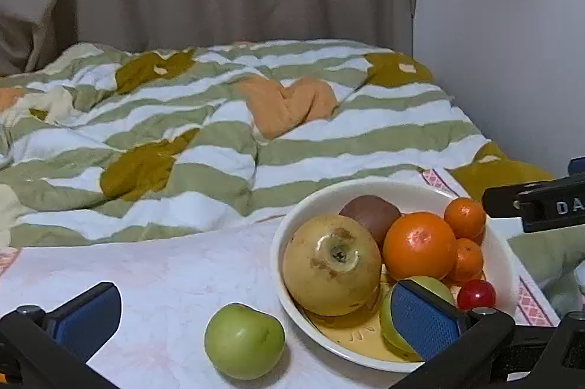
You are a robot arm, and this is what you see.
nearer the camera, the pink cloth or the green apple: The green apple
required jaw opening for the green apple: 53mm
